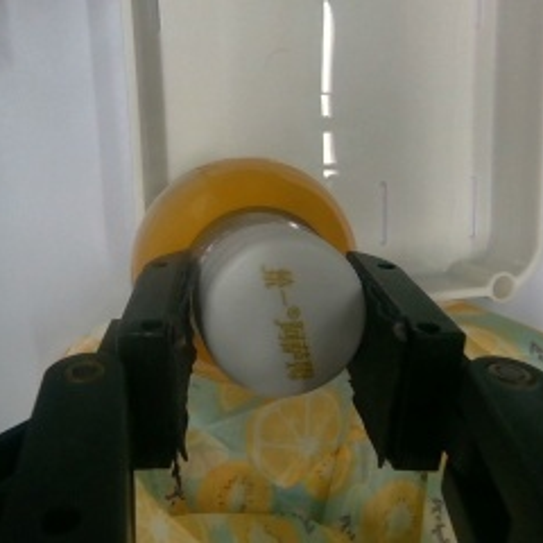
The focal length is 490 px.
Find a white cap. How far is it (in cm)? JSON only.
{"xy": [281, 306], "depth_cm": 8.9}
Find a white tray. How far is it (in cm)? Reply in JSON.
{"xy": [424, 141], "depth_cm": 26.9}
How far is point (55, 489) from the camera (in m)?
0.052
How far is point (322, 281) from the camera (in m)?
0.090
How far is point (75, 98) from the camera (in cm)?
24.6
